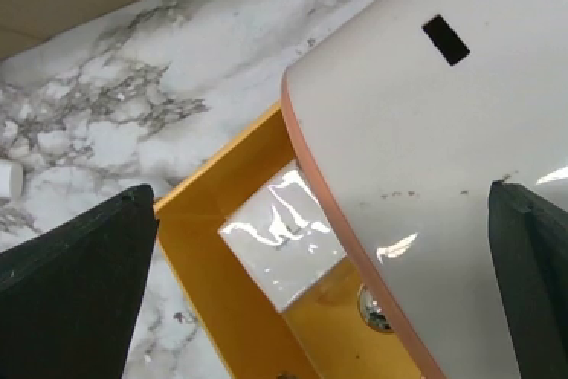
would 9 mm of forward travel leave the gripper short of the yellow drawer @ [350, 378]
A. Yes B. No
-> A.
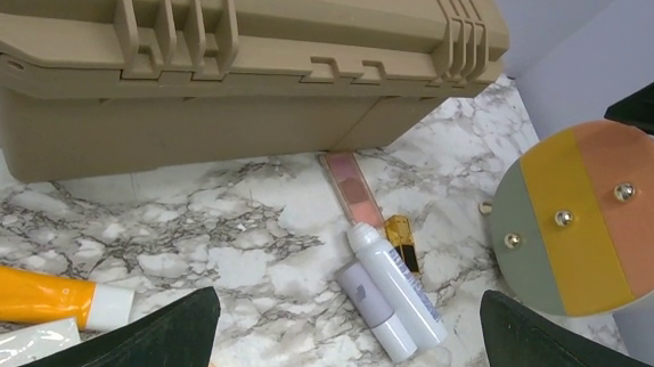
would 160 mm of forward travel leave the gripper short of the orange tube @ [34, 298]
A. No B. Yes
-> A.
